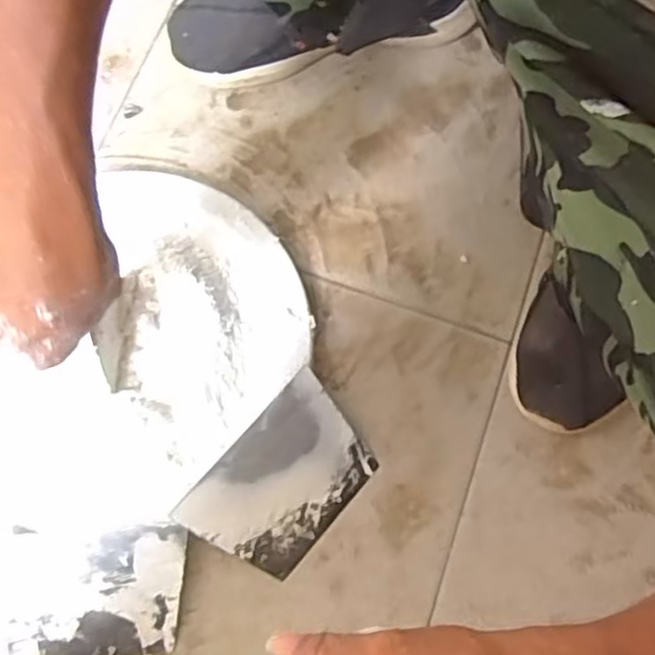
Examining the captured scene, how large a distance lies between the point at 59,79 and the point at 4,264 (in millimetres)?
87

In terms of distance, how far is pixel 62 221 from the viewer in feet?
0.981

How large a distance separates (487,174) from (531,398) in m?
0.223

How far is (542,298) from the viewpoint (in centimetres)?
54.9

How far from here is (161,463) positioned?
1.731 ft

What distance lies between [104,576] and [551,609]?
341 mm

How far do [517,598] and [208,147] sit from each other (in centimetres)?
46.6

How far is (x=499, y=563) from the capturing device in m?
0.538

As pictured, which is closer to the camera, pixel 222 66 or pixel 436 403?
pixel 436 403

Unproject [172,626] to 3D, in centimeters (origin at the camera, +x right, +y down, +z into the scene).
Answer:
(-11.6, 22.3, 51.2)

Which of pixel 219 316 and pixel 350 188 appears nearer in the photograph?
pixel 219 316

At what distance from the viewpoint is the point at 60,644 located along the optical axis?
50.8 cm

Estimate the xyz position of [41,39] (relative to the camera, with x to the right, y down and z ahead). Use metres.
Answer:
(-0.114, -0.115, 0.273)

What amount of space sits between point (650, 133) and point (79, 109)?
0.741 ft

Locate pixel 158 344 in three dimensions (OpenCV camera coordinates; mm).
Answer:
(-136, 14, 550)

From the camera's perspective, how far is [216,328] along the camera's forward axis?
21.59 inches

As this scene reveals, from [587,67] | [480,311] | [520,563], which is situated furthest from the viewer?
[480,311]

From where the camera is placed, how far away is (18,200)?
293mm

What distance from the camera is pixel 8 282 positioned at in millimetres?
319

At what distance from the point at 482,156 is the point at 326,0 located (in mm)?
202

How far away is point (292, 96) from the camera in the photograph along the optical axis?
0.656 meters

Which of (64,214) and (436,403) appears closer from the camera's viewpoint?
(64,214)

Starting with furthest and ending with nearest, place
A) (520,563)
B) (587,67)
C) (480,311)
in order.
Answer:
(480,311) → (520,563) → (587,67)
